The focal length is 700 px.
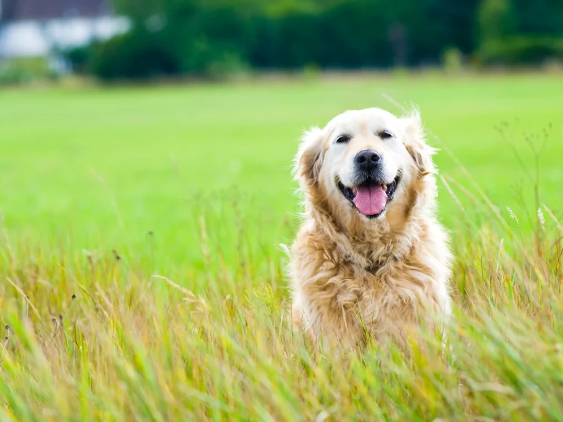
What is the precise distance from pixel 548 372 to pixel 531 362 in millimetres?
60

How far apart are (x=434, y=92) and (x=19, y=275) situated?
37351 mm

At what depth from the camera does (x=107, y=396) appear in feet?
7.79

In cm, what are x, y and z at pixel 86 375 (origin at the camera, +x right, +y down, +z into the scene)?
(-78, 66, 278)

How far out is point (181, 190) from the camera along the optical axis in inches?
551

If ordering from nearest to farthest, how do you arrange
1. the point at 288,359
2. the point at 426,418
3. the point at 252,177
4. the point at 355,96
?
the point at 426,418 → the point at 288,359 → the point at 252,177 → the point at 355,96

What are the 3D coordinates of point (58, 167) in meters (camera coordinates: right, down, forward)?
(-5.73, -1.13, 17.88)

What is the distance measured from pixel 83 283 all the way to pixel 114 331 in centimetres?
108

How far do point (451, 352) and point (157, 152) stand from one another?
18.9 m

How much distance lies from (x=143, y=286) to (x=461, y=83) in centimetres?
4690

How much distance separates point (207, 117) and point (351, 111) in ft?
90.9

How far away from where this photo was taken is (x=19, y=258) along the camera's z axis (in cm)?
469

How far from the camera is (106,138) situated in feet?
81.2

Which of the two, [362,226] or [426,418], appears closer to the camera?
[426,418]

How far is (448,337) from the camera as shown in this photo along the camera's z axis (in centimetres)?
260

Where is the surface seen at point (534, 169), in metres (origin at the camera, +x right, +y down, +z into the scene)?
(5.30, -0.88, 14.65)

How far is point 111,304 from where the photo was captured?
3343 millimetres

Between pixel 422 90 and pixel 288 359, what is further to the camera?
pixel 422 90

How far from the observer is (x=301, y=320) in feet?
11.9

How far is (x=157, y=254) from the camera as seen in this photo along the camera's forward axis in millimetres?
8039

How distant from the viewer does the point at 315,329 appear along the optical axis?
3593mm

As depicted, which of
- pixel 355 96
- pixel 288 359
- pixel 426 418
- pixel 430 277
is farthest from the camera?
pixel 355 96
